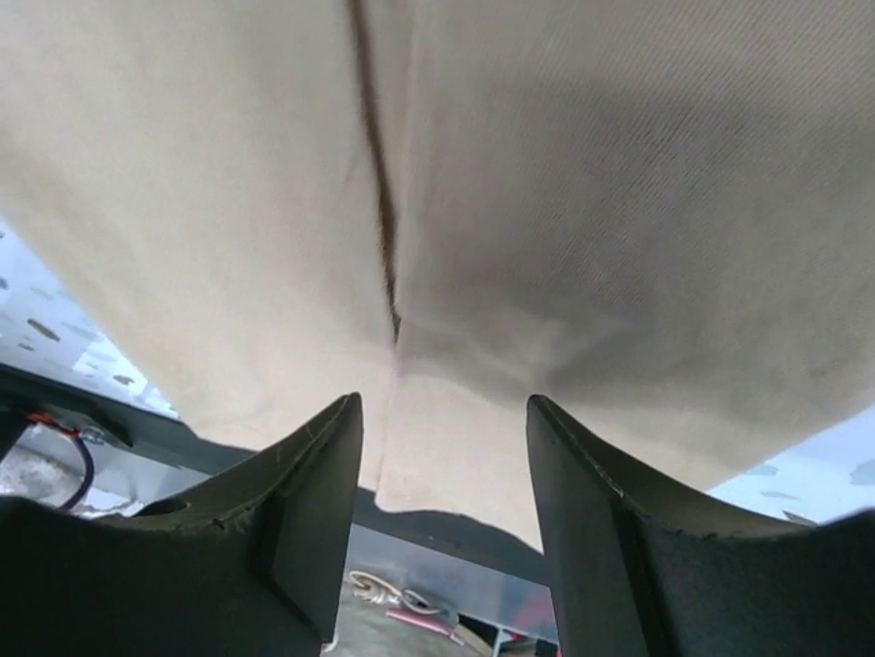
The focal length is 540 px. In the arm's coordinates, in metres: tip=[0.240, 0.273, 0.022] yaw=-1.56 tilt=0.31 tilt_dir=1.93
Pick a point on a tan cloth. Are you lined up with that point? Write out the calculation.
Tan cloth: at (633, 181)
Spot straight below the gripper: (454, 370)
Gap right in the image: about 0.030 m
Gap up in the image: about 0.075 m
Image right, in the arm's axes = (cos(yaw), sin(yaw)) = (cos(-1.56), sin(-1.56)) = (0.011, -1.000)
Image up, in the arm's axes = (-sin(yaw), cos(yaw)) = (1.000, 0.011)
Move = gap right * image right + gap up * image up = 0.030 * (0.011, -1.000) + 0.075 * (1.000, 0.011) = (0.075, -0.029) m
Target = tip + move = (0.240, 0.273) + (0.075, -0.029) = (0.315, 0.244) m
Length of the move = sqrt(0.075^2 + (-0.029)^2) = 0.080 m
Lined up (within 0.02 m)? 0.080 >= 0.02, so no
